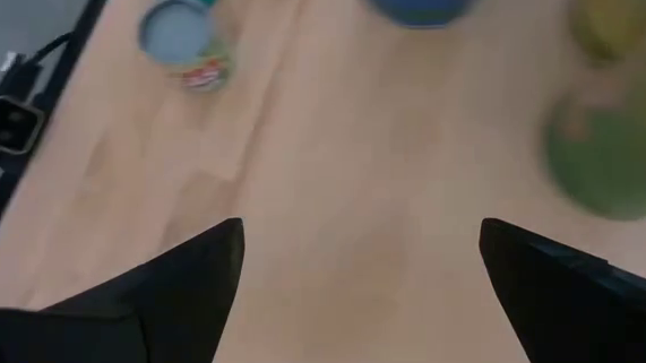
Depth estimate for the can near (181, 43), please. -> Depth: 301mm.
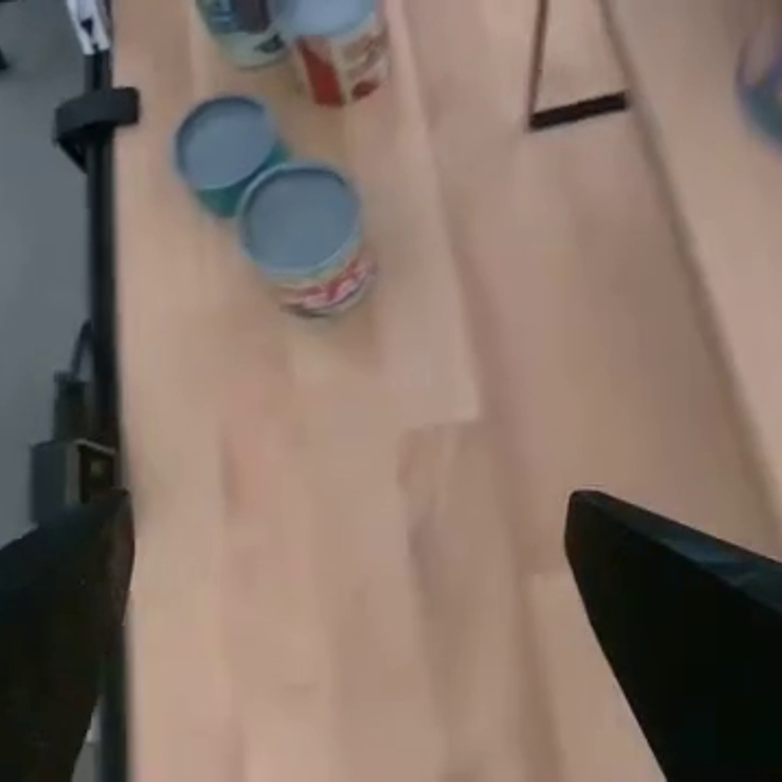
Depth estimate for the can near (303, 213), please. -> Depth: 348mm.
